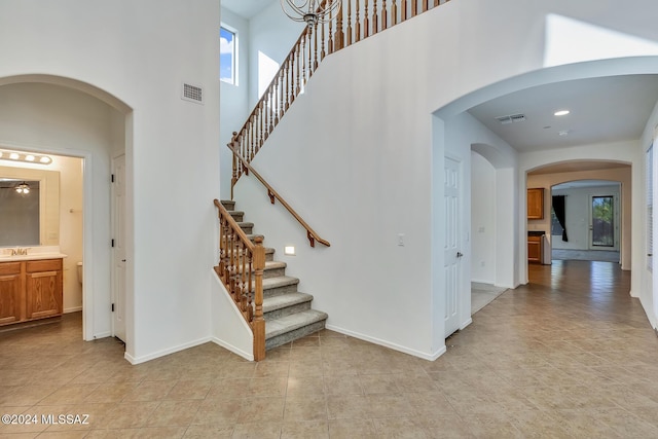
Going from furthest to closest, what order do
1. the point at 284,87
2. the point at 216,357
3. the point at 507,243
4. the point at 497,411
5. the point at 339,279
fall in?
1. the point at 507,243
2. the point at 284,87
3. the point at 339,279
4. the point at 216,357
5. the point at 497,411

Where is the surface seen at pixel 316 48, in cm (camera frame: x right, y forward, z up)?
(-16, 411, 216)

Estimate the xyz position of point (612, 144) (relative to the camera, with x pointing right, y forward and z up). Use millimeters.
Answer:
(4929, 5648, 1306)

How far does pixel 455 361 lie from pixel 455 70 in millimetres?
2651

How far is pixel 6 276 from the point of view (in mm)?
3990

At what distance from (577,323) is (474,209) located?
2.98 meters

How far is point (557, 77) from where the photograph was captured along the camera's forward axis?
2.51 meters

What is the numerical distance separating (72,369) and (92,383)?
1.38ft

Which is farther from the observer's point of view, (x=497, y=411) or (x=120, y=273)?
(x=120, y=273)

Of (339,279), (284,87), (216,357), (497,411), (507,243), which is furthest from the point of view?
(507,243)

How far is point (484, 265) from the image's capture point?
258 inches

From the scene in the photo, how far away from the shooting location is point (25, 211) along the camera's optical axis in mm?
4426

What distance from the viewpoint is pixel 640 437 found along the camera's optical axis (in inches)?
79.6

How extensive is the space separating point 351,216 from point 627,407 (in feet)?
8.84

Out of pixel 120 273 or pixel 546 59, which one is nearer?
pixel 546 59

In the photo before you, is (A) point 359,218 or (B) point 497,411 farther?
(A) point 359,218

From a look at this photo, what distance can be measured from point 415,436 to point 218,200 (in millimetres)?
2870

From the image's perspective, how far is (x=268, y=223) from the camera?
14.9 ft

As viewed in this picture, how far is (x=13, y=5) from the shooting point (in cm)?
235

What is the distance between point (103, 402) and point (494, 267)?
639cm

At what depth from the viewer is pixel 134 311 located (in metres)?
3.05

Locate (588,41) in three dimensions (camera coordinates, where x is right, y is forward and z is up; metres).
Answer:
(1.78, 2.23, 1.22)

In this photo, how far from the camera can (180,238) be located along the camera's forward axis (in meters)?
3.36
